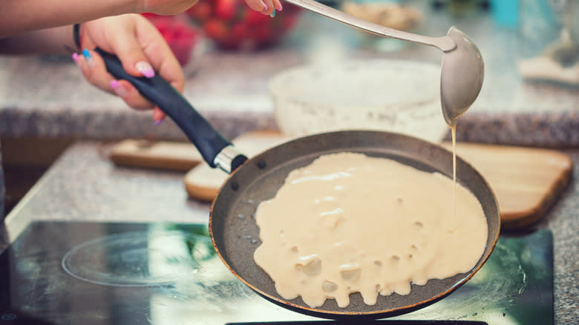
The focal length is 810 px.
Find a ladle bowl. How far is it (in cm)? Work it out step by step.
Pixel: (460, 76)
Endpoints: (453, 126), (465, 35)
Apparent size = sqrt((465 - 453)^2 + (126 - 35)^2) = 92 px
Real size: about 7.8 cm
Distance from the camera = focal length * real size / apparent size = 810 * 7.8 / 92 = 68.7 cm
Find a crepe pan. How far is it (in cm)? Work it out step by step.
Pixel: (272, 177)
Endpoints: (97, 50), (483, 263)
Apparent size = sqrt((483 - 97)^2 + (263 - 50)^2) = 441 px
Real size: about 42.8 cm
Distance from the camera = focal length * real size / apparent size = 810 * 42.8 / 441 = 78.6 cm
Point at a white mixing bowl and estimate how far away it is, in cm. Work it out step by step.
Pixel: (361, 98)
Endpoints: (272, 96), (439, 99)
Apparent size = sqrt((439 - 272)^2 + (99 - 96)^2) = 167 px
Real size: about 18.8 cm
Distance from the camera = focal length * real size / apparent size = 810 * 18.8 / 167 = 91.2 cm
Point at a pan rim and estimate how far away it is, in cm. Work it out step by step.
Pixel: (358, 314)
Endpoints: (211, 240), (494, 245)
Apparent size = sqrt((494 - 211)^2 + (245 - 240)^2) = 283 px
Real size: about 22.6 cm
Distance from the camera = focal length * real size / apparent size = 810 * 22.6 / 283 = 64.7 cm
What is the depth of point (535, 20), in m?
1.090
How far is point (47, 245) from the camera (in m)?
0.819
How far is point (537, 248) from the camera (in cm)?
78.0
